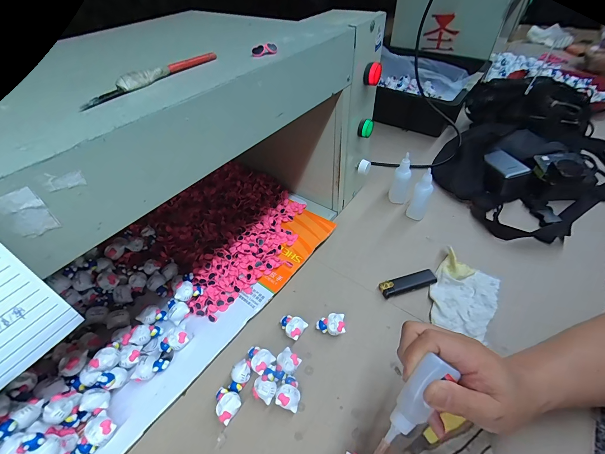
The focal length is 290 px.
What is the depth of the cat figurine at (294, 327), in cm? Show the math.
Edges: (282, 317), (302, 333)
Actual span parallel to the image plane: about 3.2 cm
Span in pixels = sqrt((302 - 282)^2 + (333 - 317)^2) = 26 px
Distance from the camera = focal length * actual span / span in pixels = 290 * 3.2 / 26 = 35.7 cm
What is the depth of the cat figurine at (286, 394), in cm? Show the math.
Edges: (289, 375), (289, 411)
Actual span parallel to the image plane: about 3.8 cm
Span in pixels = 411 - 375 = 36 px
Distance from the camera = focal length * actual span / span in pixels = 290 * 3.8 / 36 = 30.6 cm
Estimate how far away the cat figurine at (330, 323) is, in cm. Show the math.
Edges: (315, 325), (345, 325)
Actual span parallel to the image plane: about 3.7 cm
Span in pixels = 345 - 315 = 30 px
Distance from the camera = focal length * actual span / span in pixels = 290 * 3.7 / 30 = 35.8 cm
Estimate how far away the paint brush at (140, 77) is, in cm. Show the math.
Edges: (81, 106), (215, 53)
Actual span parallel to the image plane: about 11.1 cm
Span in pixels = sqrt((215 - 81)^2 + (106 - 53)^2) = 144 px
Distance from the camera = focal length * actual span / span in pixels = 290 * 11.1 / 144 = 22.4 cm
